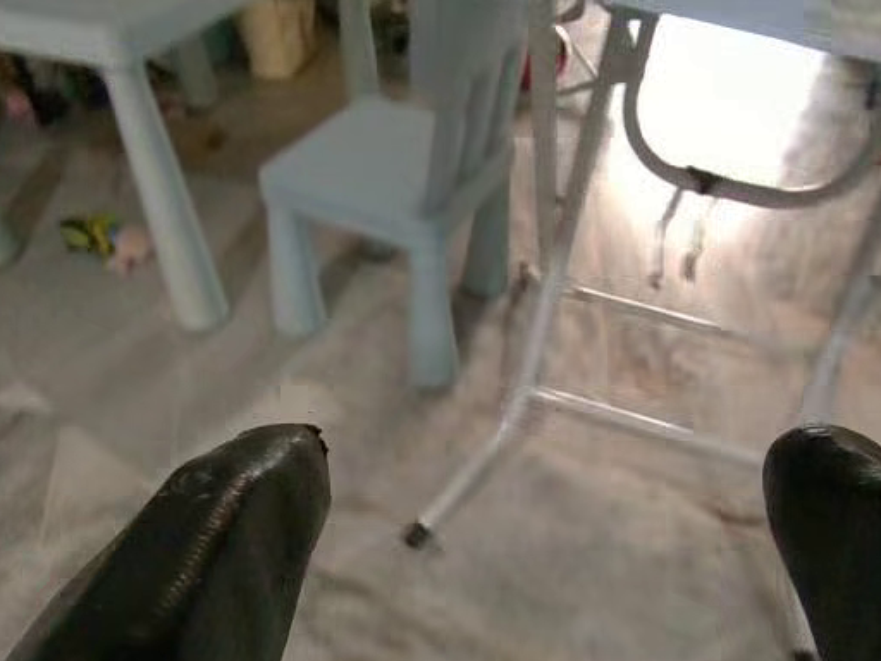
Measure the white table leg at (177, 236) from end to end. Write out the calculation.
Actual size ~ 39.5 cm
Endpoints: (122, 69), (208, 327)
Apparent size = sqrt((208 - 122)**2 + (327 - 69)**2) = 272 px
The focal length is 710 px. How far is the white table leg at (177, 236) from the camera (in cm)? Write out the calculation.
Distance from the camera = focal length * actual size / apparent size = 710 * 39.5 / 272 = 103.1 cm
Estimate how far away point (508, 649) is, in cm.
85.2
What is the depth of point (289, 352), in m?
1.128
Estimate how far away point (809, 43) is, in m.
0.271
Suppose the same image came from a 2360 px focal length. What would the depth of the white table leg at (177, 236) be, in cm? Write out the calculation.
Distance from the camera = focal length * actual size / apparent size = 2360 * 39.5 / 272 = 342.7 cm
